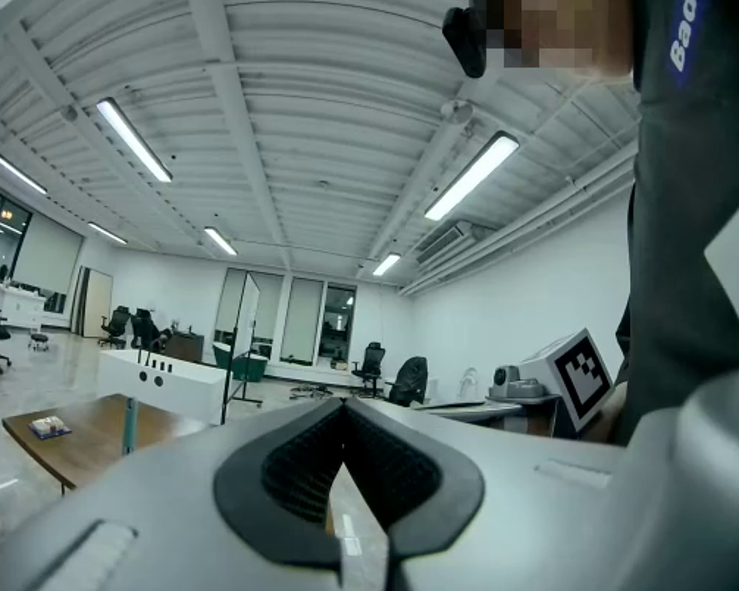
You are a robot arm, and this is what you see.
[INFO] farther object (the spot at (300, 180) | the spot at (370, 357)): the spot at (370, 357)
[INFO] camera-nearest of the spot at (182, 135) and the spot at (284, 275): the spot at (182, 135)
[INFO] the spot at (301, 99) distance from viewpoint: 1.29 m
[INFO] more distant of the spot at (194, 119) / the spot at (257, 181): the spot at (257, 181)
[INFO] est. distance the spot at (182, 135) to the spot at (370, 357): 4.85 m
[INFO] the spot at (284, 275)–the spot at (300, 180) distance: 2.69 m
